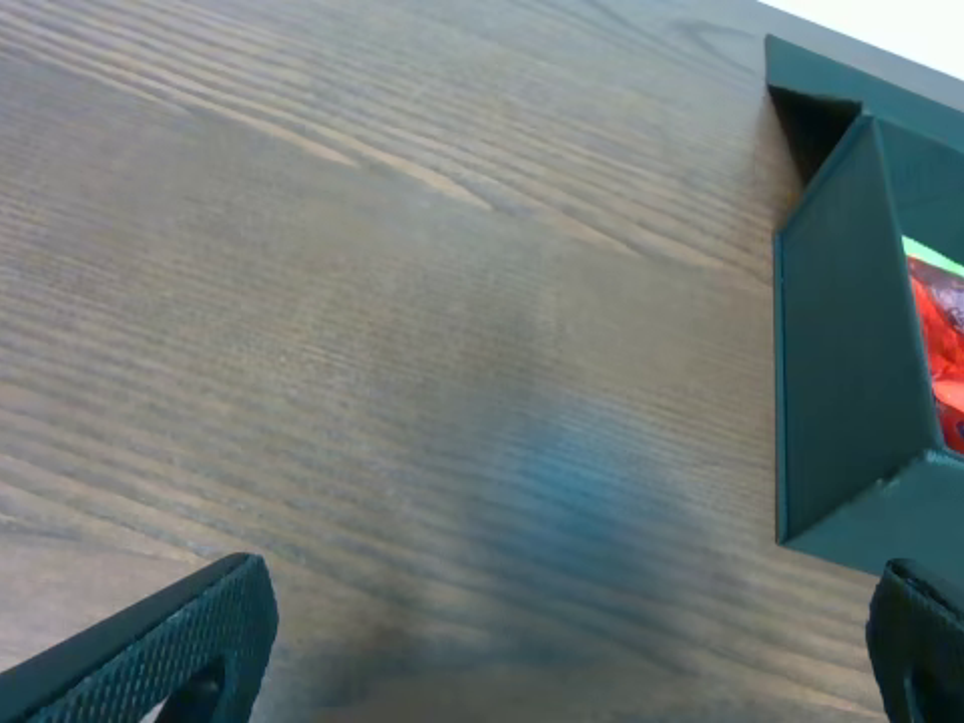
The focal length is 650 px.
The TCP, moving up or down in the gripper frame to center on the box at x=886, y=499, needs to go 55 mm down.
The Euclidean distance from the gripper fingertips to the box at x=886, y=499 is 146 mm.
